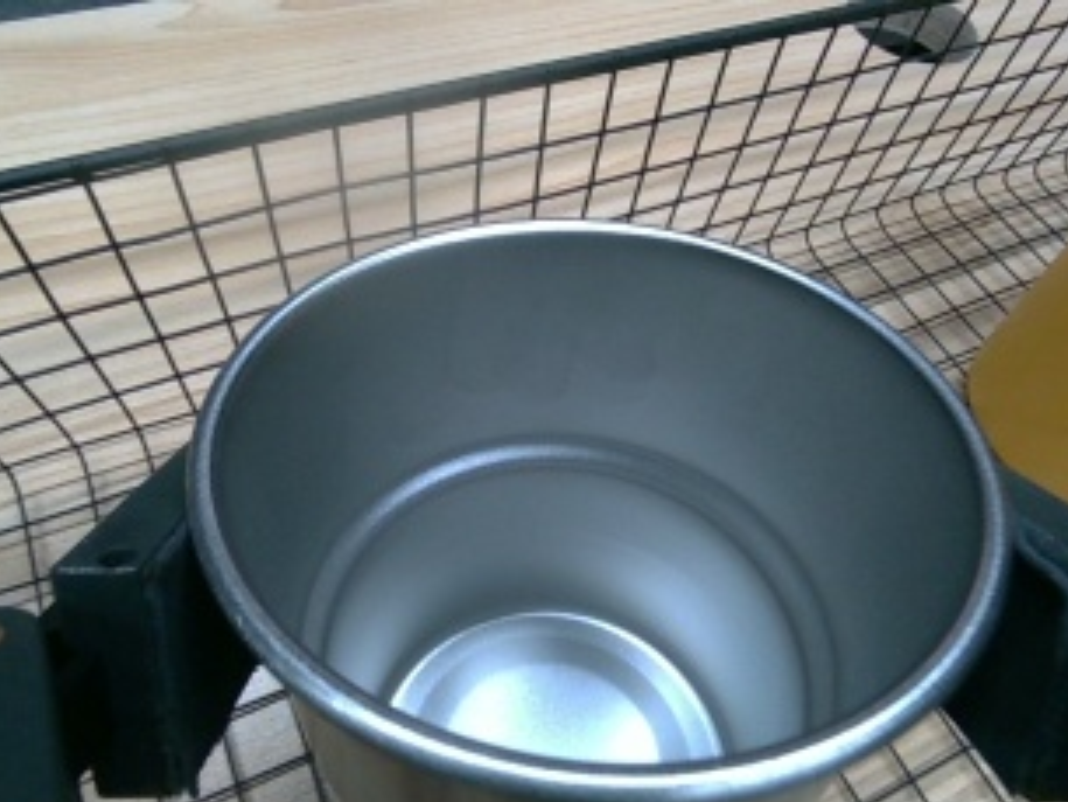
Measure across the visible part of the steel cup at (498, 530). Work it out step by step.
Physical size: about 6.7 cm
Edges: (190, 530), (1006, 530)
Size in pixels = 1006 - 190 = 816 px
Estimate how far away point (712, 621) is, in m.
0.114
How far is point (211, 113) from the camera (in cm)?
22.7
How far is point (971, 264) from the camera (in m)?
0.220
